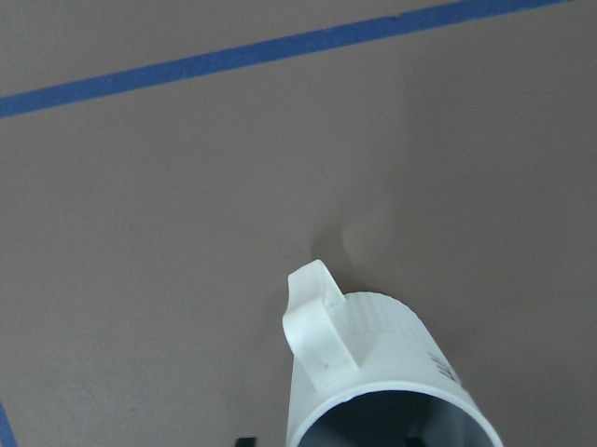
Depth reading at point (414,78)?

About 21.8 centimetres from the camera.

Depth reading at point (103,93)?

About 22.3 centimetres from the camera.

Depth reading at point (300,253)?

About 23.8 centimetres from the camera.

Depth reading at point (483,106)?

About 22.0 centimetres from the camera.

